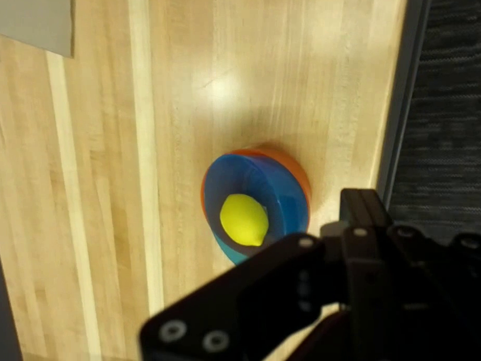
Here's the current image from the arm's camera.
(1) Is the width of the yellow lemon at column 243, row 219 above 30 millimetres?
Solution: Yep.
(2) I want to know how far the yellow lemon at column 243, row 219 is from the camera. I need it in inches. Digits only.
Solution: 15
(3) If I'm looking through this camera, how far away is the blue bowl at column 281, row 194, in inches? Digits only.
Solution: 13
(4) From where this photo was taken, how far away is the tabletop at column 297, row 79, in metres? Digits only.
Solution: 0.38
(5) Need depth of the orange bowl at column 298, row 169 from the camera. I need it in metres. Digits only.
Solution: 0.39
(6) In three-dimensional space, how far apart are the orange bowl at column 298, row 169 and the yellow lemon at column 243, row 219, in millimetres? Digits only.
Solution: 75
